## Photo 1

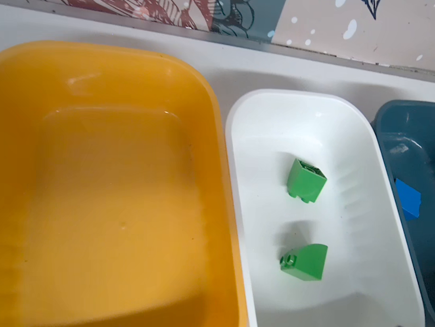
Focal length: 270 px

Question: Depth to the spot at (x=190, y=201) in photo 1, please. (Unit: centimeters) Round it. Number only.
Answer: 26

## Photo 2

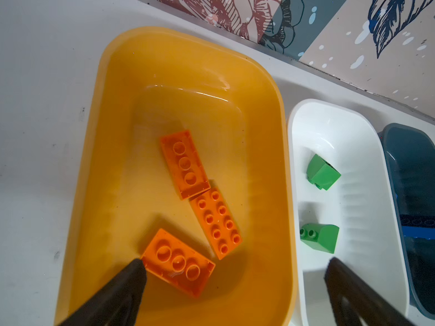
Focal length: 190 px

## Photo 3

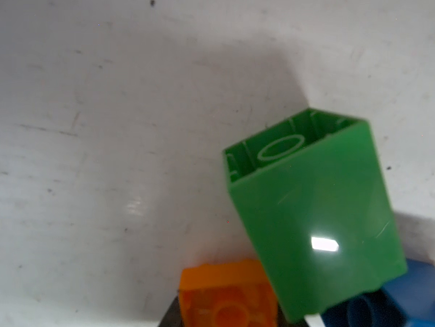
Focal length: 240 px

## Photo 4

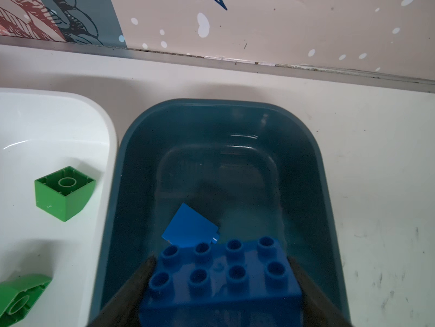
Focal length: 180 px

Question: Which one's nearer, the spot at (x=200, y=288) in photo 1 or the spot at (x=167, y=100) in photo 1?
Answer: spot at (x=200, y=288) in photo 1

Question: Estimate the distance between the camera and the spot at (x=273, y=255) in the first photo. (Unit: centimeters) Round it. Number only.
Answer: 26

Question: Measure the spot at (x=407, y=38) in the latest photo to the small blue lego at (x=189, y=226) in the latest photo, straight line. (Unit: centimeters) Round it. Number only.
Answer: 36

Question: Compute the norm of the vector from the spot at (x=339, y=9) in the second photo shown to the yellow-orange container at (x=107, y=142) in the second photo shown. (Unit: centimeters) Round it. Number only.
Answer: 35

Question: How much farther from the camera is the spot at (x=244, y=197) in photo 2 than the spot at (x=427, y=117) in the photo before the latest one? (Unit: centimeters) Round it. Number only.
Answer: 15

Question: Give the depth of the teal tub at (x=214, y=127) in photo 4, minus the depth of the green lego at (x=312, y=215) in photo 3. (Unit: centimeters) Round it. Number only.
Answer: 13

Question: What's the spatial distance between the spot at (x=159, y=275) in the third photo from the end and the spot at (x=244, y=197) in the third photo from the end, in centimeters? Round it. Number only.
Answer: 11

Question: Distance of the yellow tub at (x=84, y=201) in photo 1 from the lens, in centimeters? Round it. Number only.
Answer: 25

